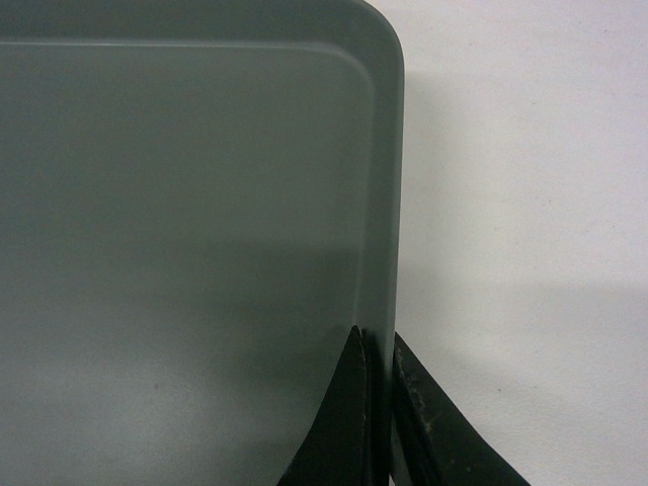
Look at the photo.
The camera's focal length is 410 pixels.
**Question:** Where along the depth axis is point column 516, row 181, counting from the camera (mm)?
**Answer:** 143 millimetres

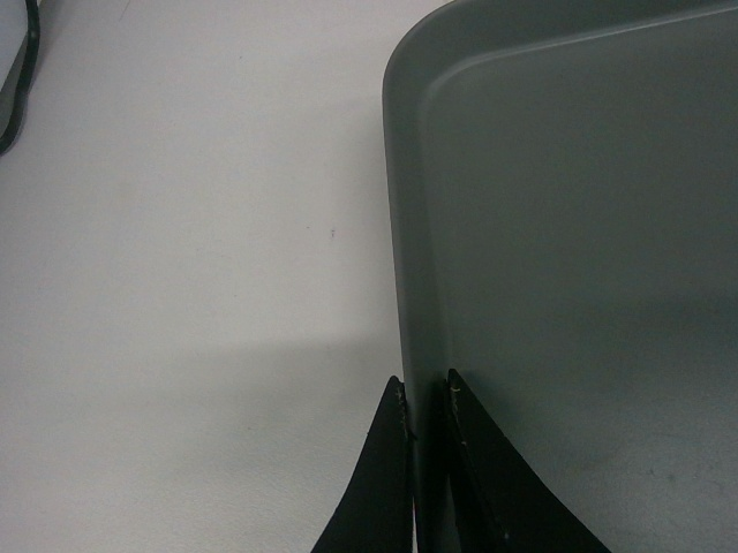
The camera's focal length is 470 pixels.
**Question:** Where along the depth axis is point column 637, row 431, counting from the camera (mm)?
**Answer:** 93 millimetres

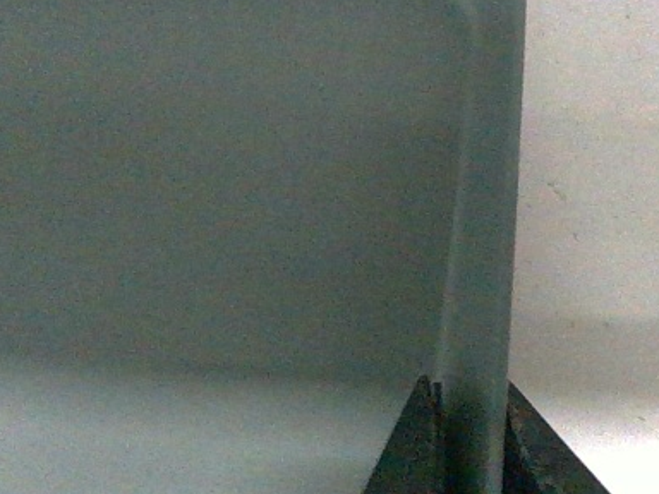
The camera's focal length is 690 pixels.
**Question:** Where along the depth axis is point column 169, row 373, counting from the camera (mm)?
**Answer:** 113 millimetres

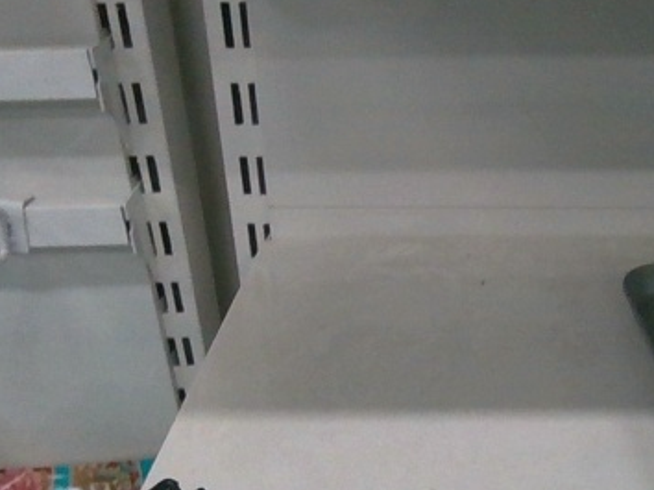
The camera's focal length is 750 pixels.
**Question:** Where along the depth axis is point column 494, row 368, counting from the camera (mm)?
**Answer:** 370 millimetres

